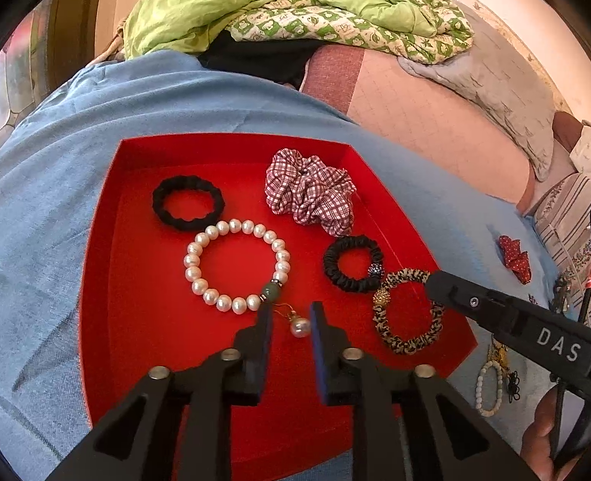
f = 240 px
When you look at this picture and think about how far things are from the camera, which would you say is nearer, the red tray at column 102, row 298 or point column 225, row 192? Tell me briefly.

the red tray at column 102, row 298

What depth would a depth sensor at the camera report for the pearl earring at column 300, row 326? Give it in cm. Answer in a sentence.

It's 12.9 cm away.

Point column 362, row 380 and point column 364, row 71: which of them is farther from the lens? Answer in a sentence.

I'd go with point column 364, row 71.

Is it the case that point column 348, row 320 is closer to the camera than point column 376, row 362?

No.

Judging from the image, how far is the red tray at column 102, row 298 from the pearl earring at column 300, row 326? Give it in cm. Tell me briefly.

Roughly 11.9 cm.

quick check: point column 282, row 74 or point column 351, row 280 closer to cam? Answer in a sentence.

That would be point column 351, row 280.

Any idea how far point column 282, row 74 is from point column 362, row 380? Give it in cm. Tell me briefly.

Close to 55.6 cm.

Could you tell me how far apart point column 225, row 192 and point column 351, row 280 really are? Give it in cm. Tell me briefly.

12.2 cm

